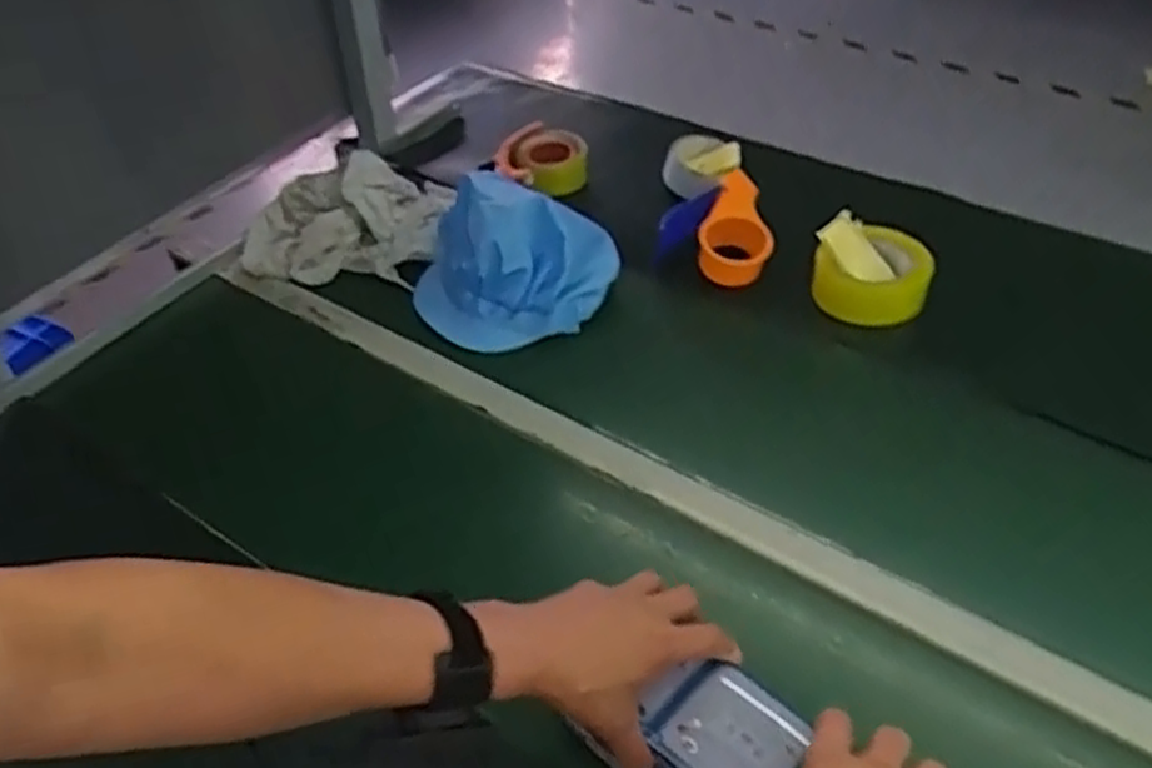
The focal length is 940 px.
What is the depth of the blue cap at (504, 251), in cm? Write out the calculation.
Edges: (437, 227), (603, 303)
True span ≈ 20.8 cm
Span in pixels = √((603 − 437)² + (303 − 227)²) = 183 px
Distance from the camera = focal length × true span / span in pixels = 940 × 20.8 / 183 = 106.8 cm
